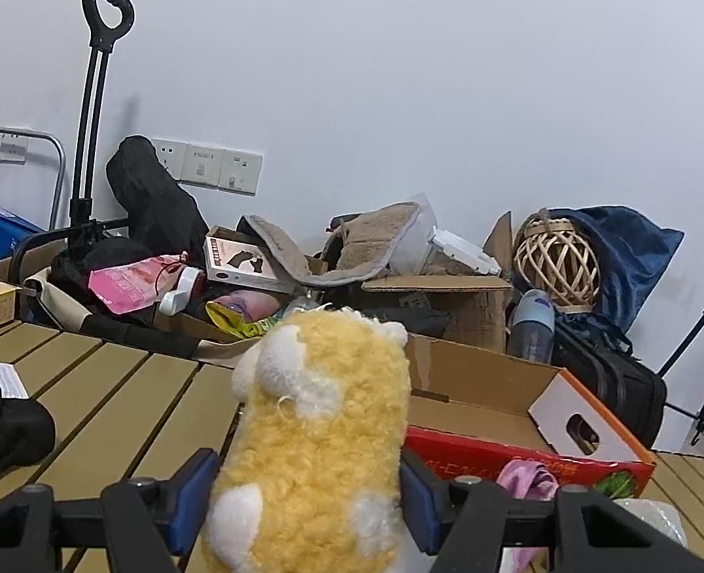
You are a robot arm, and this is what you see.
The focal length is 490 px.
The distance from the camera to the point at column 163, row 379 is 18.2 inches.
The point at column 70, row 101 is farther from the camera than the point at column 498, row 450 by 25.4 inches.
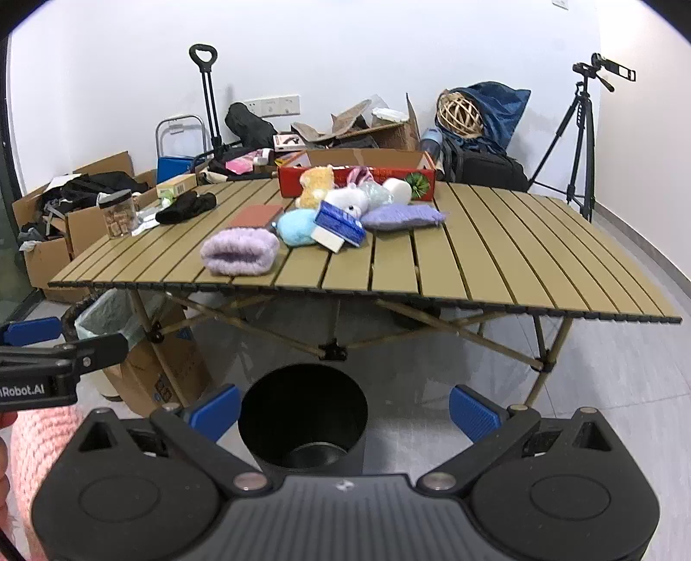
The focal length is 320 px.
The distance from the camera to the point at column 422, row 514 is 1.8 inches.
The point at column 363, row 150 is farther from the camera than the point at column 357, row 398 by 9.6 inches.
